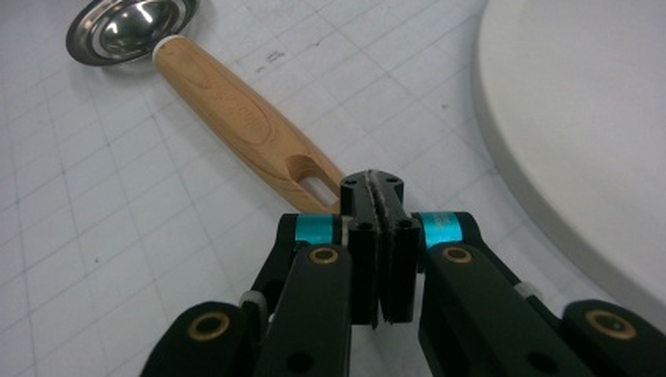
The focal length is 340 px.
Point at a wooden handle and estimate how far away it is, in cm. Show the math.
Position in the image: (245, 121)
Opposite edges: (230, 146), (270, 104)
Span in the image = sqrt((270 - 230)^2 + (146 - 104)^2) = 58 px
Actual span ≈ 2.2 cm
Depth = focal length * actual span / span in the image = 340 * 2.2 / 58 = 12.9 cm
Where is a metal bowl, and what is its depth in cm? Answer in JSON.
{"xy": [118, 27], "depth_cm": 18.3}
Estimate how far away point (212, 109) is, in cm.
13.2
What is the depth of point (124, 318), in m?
0.118
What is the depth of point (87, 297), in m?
0.125
